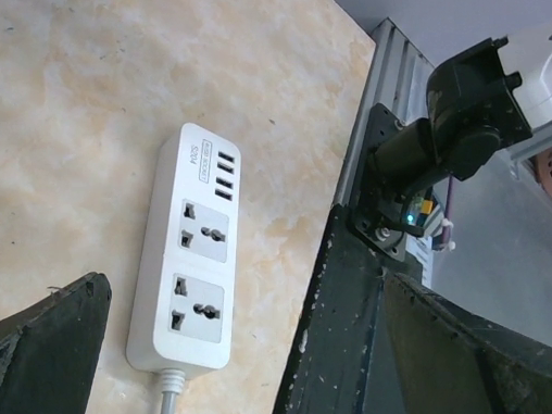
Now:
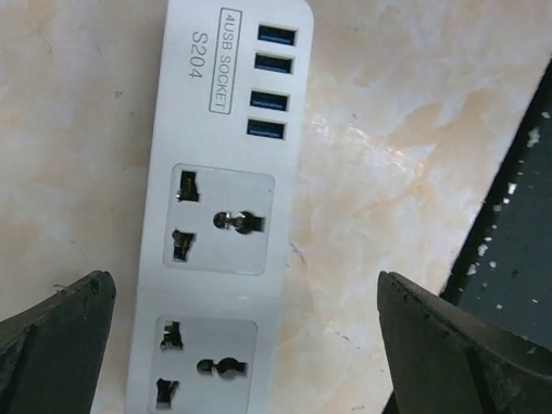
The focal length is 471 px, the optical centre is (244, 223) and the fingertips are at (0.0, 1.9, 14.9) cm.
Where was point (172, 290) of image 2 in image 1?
[181, 260]
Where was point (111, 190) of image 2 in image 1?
[124, 222]
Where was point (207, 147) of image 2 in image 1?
[197, 195]
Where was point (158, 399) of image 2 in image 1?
[172, 323]
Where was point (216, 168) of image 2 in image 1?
[202, 206]
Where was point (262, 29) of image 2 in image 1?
[220, 153]
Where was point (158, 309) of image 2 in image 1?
[174, 269]
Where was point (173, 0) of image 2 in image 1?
[183, 130]
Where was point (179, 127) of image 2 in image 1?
[185, 183]
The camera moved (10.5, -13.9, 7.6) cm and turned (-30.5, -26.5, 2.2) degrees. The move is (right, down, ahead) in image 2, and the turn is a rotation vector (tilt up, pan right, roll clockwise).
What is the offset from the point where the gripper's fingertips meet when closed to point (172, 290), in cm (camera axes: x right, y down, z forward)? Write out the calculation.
Same point in image 1: (181, 260)
Lens distortion: small
Corrected for the turn = (181, 260) rotated by (30.5, 26.5, -2.2) degrees = (413, -19)
Parallax in y = -19 − 290 = -309 px
Pixels from centre = -19 − 223 = -242 px
Depth = (focal length × move down − pixels from centre × move ahead) ÷ parallax = (471 × (-13.9) − (-242) × 7.6) ÷ (-309) = (-6546.9 − (-1839.2)) ÷ (-309) = -4707.7 ÷ (-309) = 15.2 cm
Right of the camera = (x − centre x) × depth ÷ focal length = (172 − 244) × 15.2 ÷ 471 = -2.3 cm
Down from the camera = (y − centre y) × depth ÷ focal length = (290 − 223) × 15.2 ÷ 471 = 2.2 cm
Offset = (right, down, depth) − fingertips = (-2.3, 2.2, 15.2) − (0.0, 1.9, 14.9) = (-2.3, 0.3, 0.3) cm
Between the fingers? maybe
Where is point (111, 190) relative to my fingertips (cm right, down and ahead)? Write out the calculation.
Same point in image 1: (124, 222)
Lens distortion: small
Corrected for the turn = (124, 222) rotated by (30.5, 26.5, -2.2) degrees = (345, -58)
Parallax in y = -58 − 190 = -248 px
Pixels from centre = -58 − 223 = -281 px
Depth = (focal length × move down − pixels from centre × move ahead) ÷ parallax = (471 × (-13.9) − (-281) × 7.6) ÷ (-248) = (-6546.9 − (-2135.6)) ÷ (-248) = -4411.3 ÷ (-248) = 17.8 cm
Right of the camera = (x − centre x) × depth ÷ focal length = (111 − 244) × 17.8 ÷ 471 = -5.0 cm
Down from the camera = (y − centre y) × depth ÷ focal length = (190 − 223) × 17.8 ÷ 471 = -1.2 cm
Offset = (right, down, depth) − fingertips = (-5.0, -1.2, 17.8) − (0.0, 1.9, 14.9) = (-5.0, -3.1, 2.9) cm
Between the fingers? no
